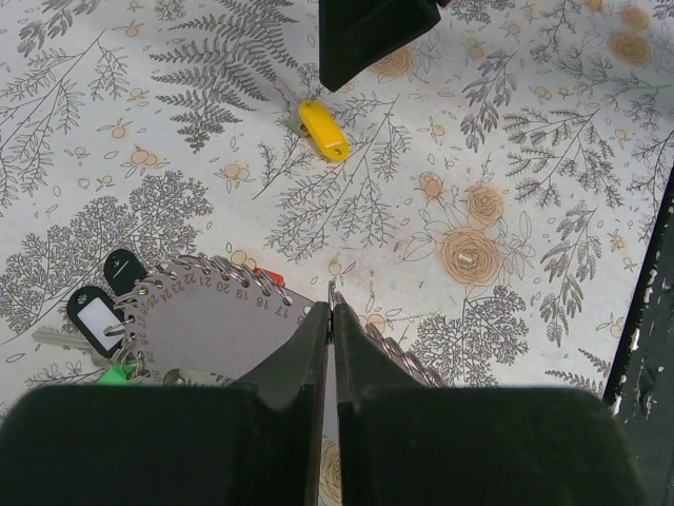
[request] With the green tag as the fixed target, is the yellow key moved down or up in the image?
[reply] down
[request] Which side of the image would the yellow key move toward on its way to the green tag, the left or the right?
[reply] left
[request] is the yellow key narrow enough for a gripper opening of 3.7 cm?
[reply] yes
